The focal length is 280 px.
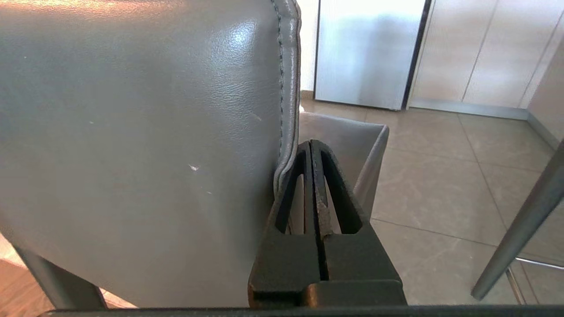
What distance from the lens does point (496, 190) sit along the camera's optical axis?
129.5cm

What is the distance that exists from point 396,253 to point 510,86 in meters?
1.486

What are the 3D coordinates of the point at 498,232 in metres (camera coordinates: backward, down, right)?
(-1.078, 0.267, 0.813)

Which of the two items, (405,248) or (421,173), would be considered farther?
(421,173)

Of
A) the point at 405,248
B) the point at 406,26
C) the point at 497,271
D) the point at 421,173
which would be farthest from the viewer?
the point at 406,26

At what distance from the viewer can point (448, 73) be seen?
1.827 meters

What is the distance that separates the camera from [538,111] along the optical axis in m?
1.750

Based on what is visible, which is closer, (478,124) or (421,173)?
(421,173)

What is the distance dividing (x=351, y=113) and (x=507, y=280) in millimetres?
1299

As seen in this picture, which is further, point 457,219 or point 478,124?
point 478,124

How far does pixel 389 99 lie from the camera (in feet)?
6.427

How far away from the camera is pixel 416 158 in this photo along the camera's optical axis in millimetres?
1503

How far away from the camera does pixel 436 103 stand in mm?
1965

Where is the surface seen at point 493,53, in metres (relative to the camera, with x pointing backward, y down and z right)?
(-1.686, -0.645, 1.243)

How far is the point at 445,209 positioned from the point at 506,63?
3.750ft

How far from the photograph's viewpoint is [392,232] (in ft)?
3.497

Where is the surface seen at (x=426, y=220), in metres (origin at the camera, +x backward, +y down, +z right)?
(-1.125, 0.231, 0.561)

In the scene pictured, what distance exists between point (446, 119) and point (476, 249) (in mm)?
1153

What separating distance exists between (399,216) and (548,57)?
4.580 feet

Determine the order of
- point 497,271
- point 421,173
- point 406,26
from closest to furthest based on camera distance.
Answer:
point 497,271
point 421,173
point 406,26

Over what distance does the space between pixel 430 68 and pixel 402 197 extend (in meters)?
1.084

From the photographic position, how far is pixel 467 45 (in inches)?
67.37

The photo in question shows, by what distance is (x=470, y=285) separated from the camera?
890mm
